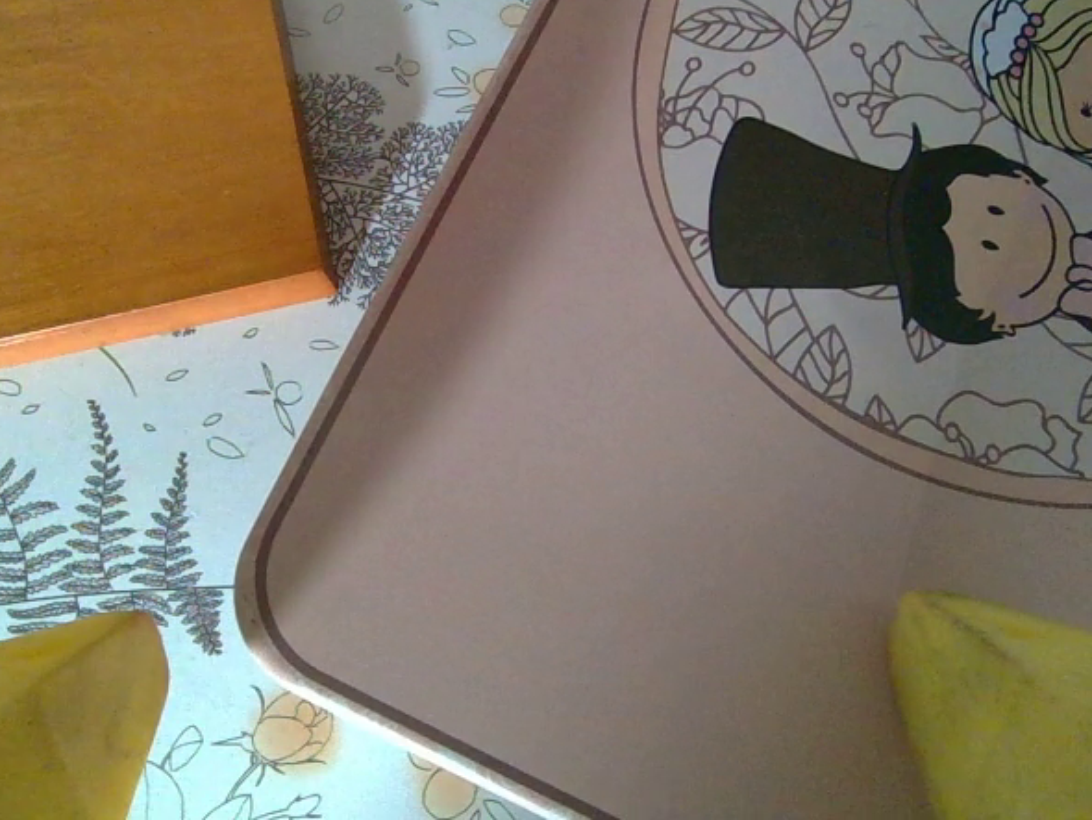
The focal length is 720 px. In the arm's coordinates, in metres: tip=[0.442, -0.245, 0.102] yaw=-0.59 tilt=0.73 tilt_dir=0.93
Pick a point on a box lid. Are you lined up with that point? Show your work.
Box lid: at (613, 487)
Where the gripper would land, going straight down: (521, 640)
Error right in the image ≈ 0.012 m
Error up in the image ≈ 0.019 m
Image right, in the arm's axes = (cos(yaw), sin(yaw)) = (cos(-0.59), sin(-0.59)) = (0.831, -0.556)
Image up, in the arm's axes = (-sin(yaw), cos(yaw)) = (0.556, 0.831)
Move = error right * image right + error up * image up = 0.012 * (0.831, -0.556) + 0.019 * (0.556, 0.831) = (0.021, 0.009) m
Target = tip + move = (0.442, -0.245) + (0.021, 0.009) = (0.463, -0.236) m
Distance to move = sqrt(0.021^2 + 0.009^2) = 0.023 m
Lined up (within 0.02 m)? 0.023 >= 0.02, so no
